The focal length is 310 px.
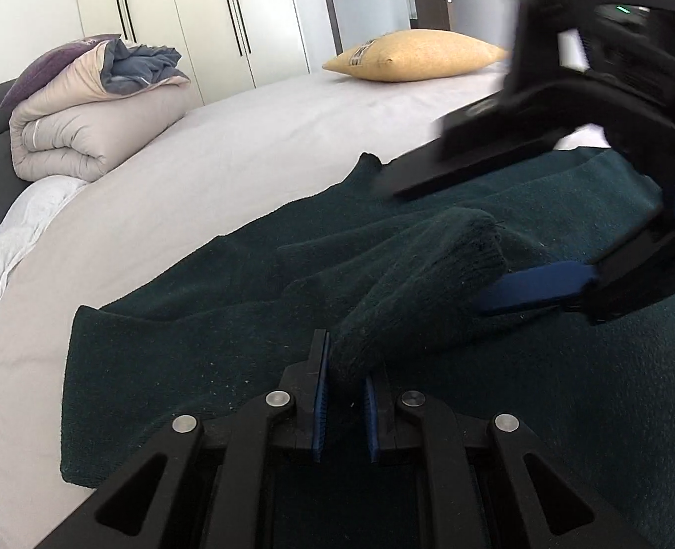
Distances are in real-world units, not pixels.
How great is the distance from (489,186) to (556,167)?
10.1 cm

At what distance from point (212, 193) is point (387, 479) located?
1.230ft

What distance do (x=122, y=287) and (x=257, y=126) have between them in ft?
1.511

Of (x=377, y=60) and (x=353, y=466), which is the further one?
(x=377, y=60)

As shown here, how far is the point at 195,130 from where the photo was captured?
0.747m

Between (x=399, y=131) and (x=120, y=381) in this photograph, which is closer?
(x=120, y=381)

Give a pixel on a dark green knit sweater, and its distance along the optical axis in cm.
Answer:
[165,338], 19.7 cm

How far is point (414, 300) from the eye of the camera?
10.0 centimetres

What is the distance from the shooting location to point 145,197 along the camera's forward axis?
44.1 centimetres

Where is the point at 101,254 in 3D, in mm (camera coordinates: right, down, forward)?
(-329, -23, 335)

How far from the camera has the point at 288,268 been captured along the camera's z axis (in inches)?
8.73

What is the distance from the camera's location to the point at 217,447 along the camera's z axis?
65 millimetres

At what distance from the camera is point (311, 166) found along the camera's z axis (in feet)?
1.194

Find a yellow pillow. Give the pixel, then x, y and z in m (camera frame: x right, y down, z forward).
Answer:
[413,57], at (0.191, -0.543, 0.615)

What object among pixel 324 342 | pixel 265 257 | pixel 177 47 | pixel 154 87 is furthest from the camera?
pixel 177 47

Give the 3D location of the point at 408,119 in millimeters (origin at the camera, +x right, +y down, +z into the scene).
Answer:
(112, -245, 436)

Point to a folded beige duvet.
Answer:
[86, 109]

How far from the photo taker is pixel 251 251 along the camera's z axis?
0.809ft

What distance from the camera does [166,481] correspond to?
49mm

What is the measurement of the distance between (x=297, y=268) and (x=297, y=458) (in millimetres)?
160
